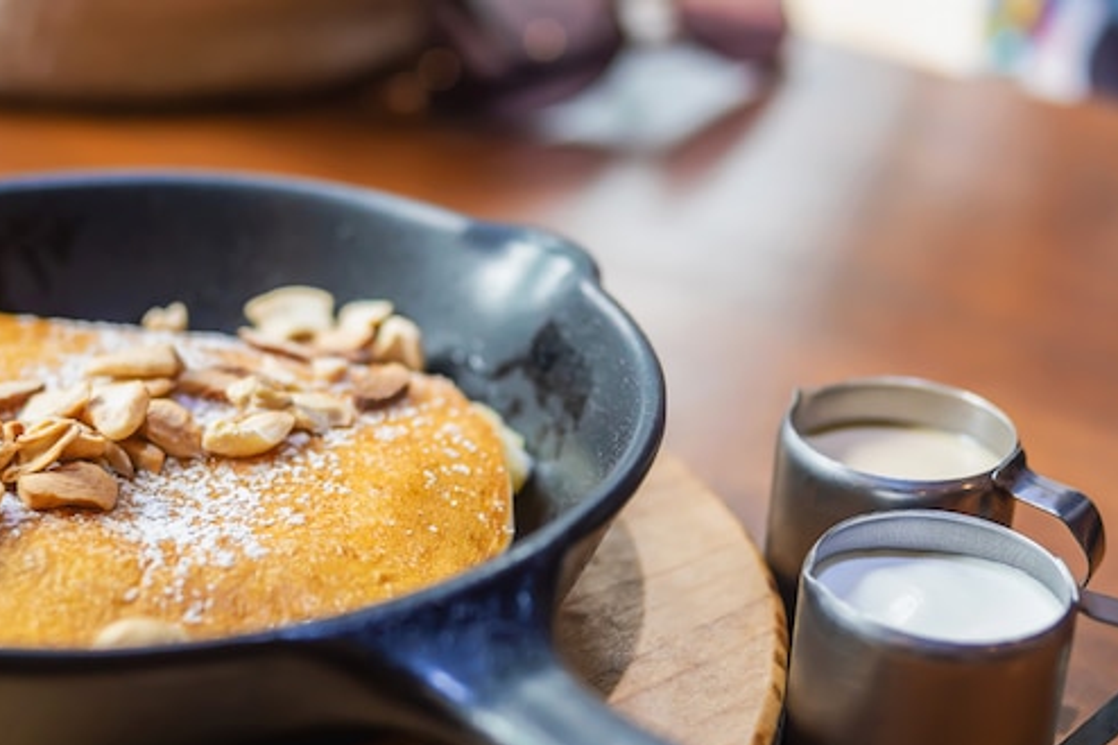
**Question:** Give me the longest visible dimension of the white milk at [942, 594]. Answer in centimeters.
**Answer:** It's about 4.2 cm long.

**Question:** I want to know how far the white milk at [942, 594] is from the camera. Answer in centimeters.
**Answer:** Close to 40.1 cm.

